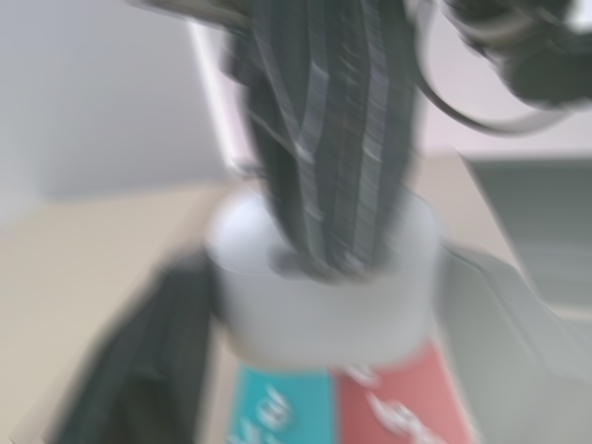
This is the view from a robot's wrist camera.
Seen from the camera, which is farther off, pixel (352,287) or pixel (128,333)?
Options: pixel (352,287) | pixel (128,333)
pixel (352,287)

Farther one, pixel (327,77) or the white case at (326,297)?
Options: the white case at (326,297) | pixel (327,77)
the white case at (326,297)

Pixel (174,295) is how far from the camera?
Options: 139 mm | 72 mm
72 mm

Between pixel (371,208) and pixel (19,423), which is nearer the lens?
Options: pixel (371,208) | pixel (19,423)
pixel (371,208)

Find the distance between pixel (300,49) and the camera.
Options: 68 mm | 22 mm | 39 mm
68 mm

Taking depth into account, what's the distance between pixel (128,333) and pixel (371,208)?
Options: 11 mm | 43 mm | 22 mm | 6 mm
43 mm

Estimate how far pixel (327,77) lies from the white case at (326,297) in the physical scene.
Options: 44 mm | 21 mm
44 mm

